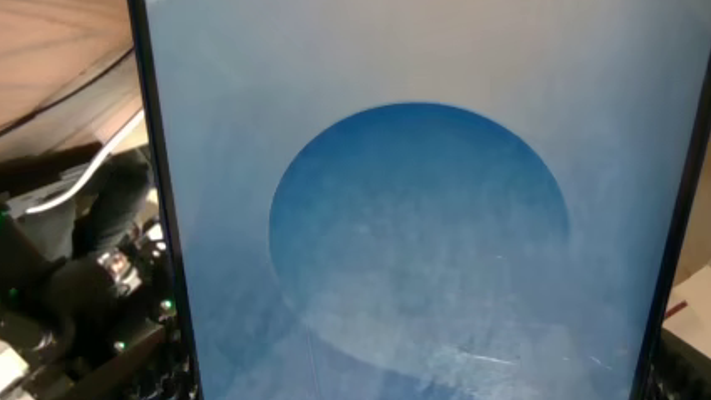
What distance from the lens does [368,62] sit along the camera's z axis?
7.1cm

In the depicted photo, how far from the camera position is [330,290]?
8.6 cm

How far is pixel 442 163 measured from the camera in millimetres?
75

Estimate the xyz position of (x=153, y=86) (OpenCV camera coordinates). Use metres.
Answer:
(-0.027, -0.016, 0.077)

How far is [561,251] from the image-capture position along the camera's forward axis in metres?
0.078

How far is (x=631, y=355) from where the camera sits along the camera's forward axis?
0.278 ft

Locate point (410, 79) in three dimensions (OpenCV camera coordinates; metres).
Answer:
(0.007, -0.016, 0.071)

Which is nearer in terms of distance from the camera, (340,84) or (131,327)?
(340,84)

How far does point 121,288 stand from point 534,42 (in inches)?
19.54

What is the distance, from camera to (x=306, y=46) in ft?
0.233

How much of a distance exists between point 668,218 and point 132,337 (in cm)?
49.1

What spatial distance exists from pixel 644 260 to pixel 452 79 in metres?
0.040

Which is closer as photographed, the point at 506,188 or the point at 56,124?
the point at 506,188

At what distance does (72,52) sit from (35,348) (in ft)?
0.837

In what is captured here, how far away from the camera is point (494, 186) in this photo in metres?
0.076

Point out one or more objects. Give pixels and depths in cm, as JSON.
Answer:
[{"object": "phone", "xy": [430, 196], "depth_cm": 7.8}]

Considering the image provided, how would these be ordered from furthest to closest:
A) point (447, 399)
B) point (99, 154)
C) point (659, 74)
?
point (99, 154), point (447, 399), point (659, 74)

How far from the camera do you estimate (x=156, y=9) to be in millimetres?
72
